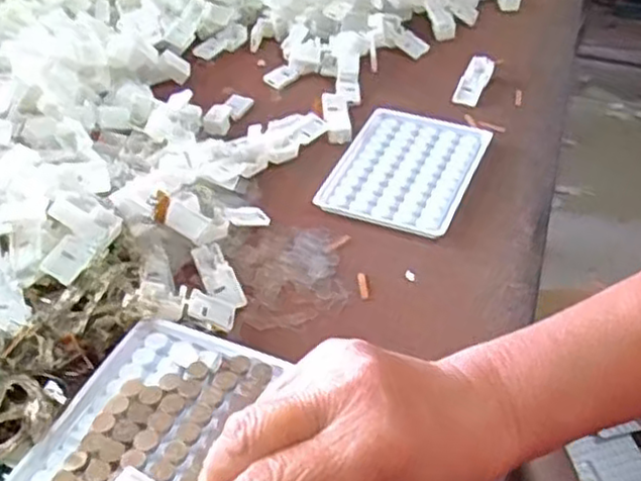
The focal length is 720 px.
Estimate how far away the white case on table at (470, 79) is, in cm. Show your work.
Edge pixels: (487, 56), (461, 106)
Real size: about 4.7 cm
Size in pixels = sqrt((487 - 461)^2 + (106 - 56)^2) = 56 px
Depth = focal length * real size / size in pixels = 720 * 4.7 / 56 = 60.4 cm
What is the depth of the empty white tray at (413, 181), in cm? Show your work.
Edge pixels: (313, 202), (492, 134)
Real size: about 13.9 cm
Size in pixels = sqrt((492 - 313)^2 + (202 - 134)^2) = 191 px
Depth = focal length * real size / size in pixels = 720 * 13.9 / 191 = 52.4 cm
